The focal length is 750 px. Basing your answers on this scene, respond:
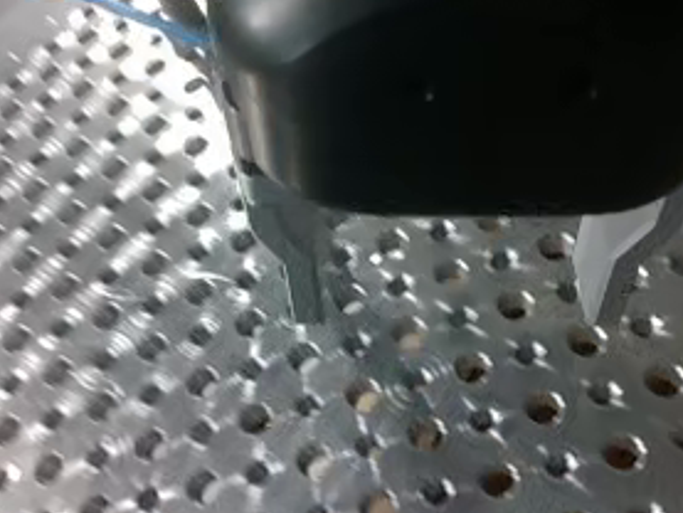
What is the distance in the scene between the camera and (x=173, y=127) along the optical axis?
0.844ft

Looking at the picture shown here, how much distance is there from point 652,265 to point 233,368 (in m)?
0.11

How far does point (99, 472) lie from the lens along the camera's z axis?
19.6cm

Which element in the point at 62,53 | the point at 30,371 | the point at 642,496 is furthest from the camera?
the point at 62,53

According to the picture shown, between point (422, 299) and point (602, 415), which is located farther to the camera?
point (422, 299)

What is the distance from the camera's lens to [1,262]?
24.6 centimetres

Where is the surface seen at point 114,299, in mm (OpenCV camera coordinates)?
(-66, 13, 225)

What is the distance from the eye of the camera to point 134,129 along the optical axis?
26.1 centimetres

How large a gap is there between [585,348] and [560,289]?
1.7 centimetres

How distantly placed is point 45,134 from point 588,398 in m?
0.20

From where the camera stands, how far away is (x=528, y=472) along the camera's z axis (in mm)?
165

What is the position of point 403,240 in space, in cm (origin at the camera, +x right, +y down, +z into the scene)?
(1.7, -0.4, 20.7)

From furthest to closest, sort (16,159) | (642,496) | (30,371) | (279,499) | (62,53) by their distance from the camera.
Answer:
(62,53)
(16,159)
(30,371)
(279,499)
(642,496)

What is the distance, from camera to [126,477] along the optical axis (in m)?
0.19

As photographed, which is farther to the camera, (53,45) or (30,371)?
(53,45)

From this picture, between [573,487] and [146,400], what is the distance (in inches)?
4.42

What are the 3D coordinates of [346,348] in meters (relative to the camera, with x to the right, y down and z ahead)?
(0.001, 0.024, 0.195)

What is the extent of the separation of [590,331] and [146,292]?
12.6cm

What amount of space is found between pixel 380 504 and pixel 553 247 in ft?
0.26

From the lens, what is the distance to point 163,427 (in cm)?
19.8

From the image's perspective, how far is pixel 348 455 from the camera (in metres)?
0.18

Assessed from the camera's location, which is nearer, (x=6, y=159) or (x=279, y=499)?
(x=279, y=499)

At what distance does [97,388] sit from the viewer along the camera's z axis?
0.690 ft
